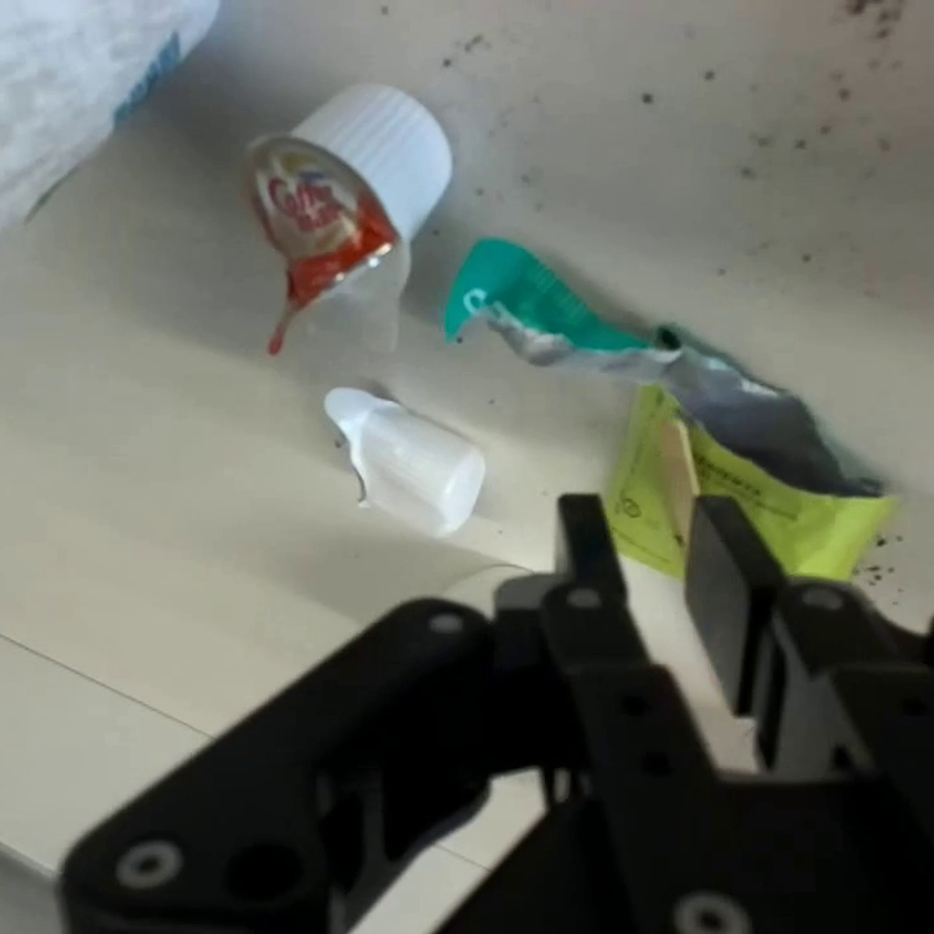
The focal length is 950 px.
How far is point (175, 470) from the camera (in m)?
0.334
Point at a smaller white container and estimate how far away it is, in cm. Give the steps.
Position in the image: (418, 465)
Edge pixels: (344, 436), (476, 497)
Size in the image = sqrt((476 - 344)^2 + (497 - 436)^2) = 145 px
True size ≈ 3.8 cm
Depth = focal length * true size / size in the image = 950 * 3.8 / 145 = 24.9 cm
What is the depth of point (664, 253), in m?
0.180
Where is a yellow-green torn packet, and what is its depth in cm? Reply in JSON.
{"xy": [816, 527], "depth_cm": 19.7}
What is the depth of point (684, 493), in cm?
20.5
